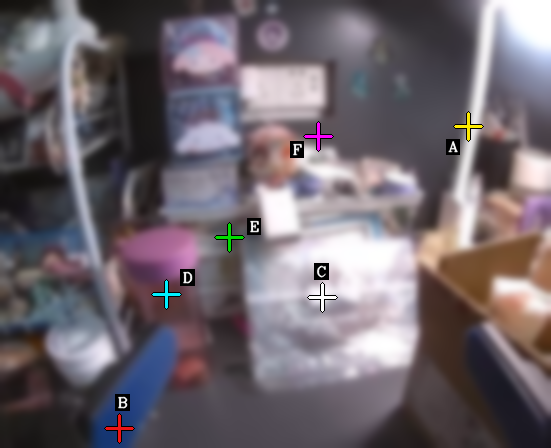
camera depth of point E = 415 millimetres
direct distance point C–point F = 294 millimetres
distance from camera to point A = 425 millimetres
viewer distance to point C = 387 millimetres
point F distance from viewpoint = 565 millimetres
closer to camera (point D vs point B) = point B
